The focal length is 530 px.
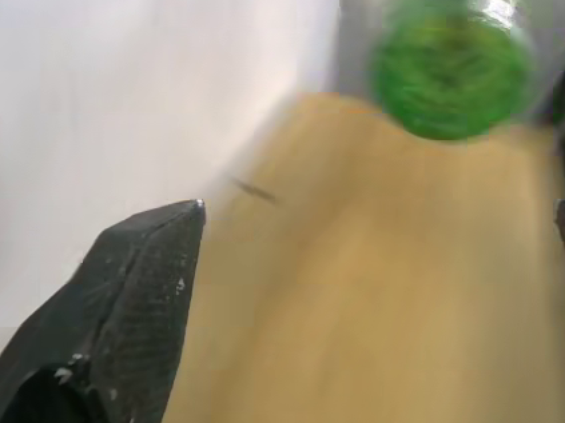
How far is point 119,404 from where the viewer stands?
0.07 m

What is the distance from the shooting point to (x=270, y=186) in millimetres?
488

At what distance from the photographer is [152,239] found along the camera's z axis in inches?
3.13

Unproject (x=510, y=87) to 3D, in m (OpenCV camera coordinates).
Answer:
(0.053, -0.029, 0.116)

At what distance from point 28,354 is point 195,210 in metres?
0.04

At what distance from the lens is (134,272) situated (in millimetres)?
72

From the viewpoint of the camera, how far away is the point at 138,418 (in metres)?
0.07

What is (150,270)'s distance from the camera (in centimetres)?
7.6

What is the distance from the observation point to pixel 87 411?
0.213 feet

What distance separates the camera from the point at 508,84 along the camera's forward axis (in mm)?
116

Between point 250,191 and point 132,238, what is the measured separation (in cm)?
40.1

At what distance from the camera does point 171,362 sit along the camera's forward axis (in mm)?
85

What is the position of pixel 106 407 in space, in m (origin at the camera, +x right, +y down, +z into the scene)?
(-0.021, 0.023, 0.066)

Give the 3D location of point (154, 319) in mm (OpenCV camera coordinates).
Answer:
(-18, 15, 77)
